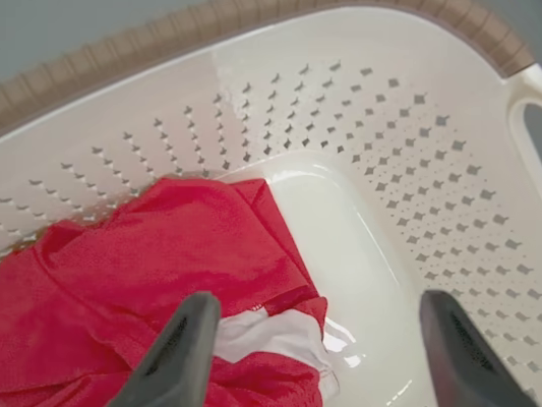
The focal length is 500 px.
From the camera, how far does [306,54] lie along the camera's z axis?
195 millimetres

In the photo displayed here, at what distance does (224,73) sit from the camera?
0.19m

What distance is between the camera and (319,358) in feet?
0.82

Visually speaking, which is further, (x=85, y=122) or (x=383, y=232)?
(x=383, y=232)

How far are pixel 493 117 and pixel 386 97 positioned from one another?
0.156 feet

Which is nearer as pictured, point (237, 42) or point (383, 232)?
point (237, 42)

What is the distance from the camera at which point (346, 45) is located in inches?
7.62

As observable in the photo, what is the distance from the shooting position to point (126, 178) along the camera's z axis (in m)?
0.23

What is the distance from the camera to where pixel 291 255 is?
0.28m

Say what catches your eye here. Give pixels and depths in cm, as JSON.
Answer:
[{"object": "clothing", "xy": [116, 285], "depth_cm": 24.4}, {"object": "basket", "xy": [267, 1], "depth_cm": 16.6}]

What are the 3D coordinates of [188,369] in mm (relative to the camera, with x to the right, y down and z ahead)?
(-15, 29, 86)

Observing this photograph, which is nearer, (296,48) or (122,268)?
(296,48)

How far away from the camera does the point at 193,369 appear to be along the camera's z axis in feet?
0.29

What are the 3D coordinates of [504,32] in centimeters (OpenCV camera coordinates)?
(8.0, -5.8, 17.1)

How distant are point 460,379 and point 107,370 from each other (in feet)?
0.68

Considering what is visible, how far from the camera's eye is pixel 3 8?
0.31 meters

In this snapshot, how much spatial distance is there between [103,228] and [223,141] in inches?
2.82

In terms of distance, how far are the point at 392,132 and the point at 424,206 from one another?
0.148 ft
